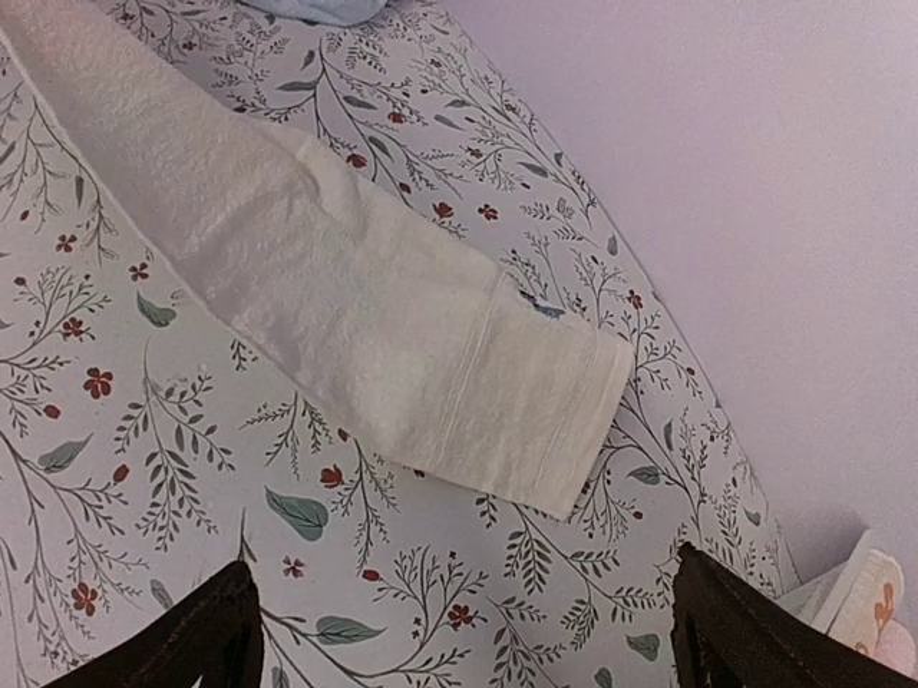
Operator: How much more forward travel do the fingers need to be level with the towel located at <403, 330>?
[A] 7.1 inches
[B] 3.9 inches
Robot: A
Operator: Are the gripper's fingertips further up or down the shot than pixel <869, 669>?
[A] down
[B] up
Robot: B
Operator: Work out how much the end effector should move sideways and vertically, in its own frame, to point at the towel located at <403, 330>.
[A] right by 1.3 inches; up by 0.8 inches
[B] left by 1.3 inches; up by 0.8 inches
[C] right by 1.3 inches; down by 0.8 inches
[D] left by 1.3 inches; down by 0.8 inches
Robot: D
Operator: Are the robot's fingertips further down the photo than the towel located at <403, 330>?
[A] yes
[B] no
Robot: A
